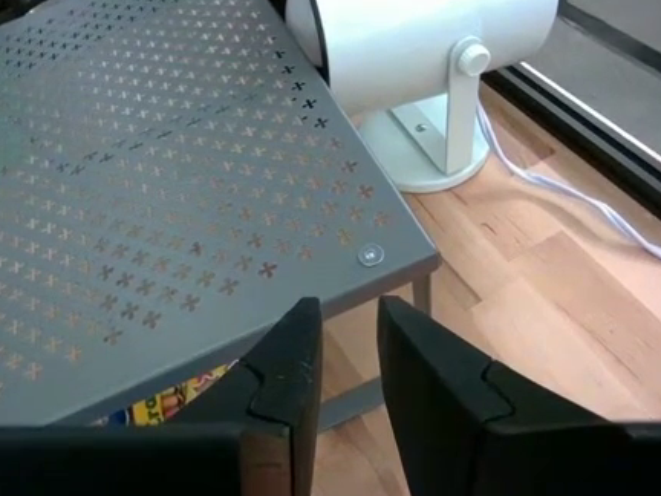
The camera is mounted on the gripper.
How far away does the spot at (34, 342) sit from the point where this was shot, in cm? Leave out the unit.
18.8
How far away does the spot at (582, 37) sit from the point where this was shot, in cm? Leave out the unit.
174.3
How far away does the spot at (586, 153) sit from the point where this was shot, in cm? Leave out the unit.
35.2
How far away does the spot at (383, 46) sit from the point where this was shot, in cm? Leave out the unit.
25.5
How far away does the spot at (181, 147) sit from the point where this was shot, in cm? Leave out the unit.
23.9
